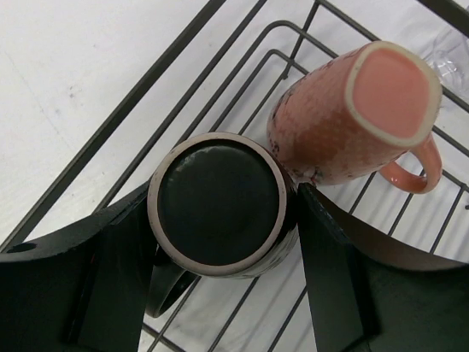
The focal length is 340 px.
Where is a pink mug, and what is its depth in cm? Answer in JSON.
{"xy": [363, 110], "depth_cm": 13.6}
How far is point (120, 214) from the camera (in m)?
0.10
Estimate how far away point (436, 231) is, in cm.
25.0
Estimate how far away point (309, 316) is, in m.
0.23
